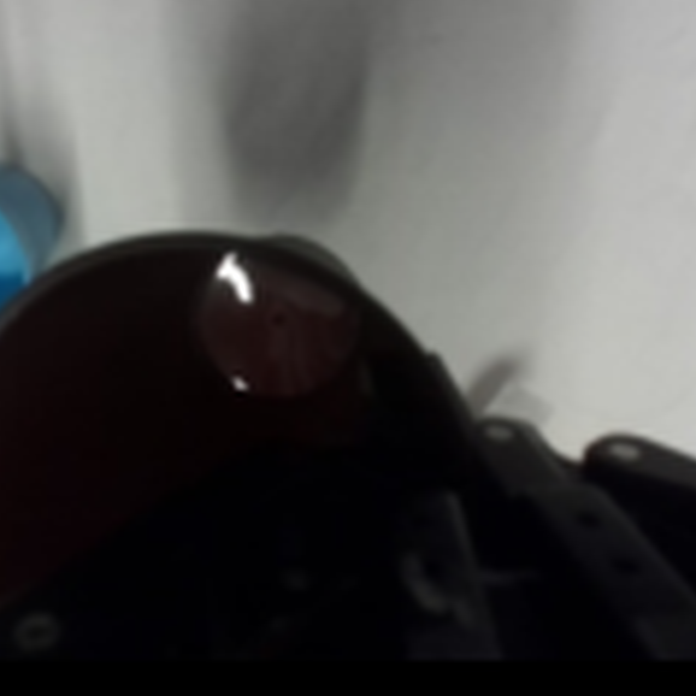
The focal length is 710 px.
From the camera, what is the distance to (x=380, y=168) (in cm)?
33.2

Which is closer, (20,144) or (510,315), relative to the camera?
(20,144)

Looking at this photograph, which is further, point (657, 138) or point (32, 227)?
point (657, 138)

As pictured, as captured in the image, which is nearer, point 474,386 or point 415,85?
point 415,85

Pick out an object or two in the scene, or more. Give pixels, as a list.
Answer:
- brown cup [185,427]

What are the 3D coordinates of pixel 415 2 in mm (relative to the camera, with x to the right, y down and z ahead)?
(29, -151, 304)

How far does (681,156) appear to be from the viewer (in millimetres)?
342

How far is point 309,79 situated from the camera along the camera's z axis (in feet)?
1.027

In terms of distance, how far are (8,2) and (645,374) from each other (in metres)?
0.355

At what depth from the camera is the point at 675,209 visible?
0.352 meters

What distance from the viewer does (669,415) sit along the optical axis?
39.8 cm

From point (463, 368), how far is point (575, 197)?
0.101m

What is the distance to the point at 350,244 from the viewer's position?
34.6 centimetres

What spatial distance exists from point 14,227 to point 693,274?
1.030ft

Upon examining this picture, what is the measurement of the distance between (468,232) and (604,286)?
0.075m

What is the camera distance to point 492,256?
0.354 m

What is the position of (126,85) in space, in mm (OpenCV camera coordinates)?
(-100, -119, 307)

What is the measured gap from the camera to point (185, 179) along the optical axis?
1.069ft
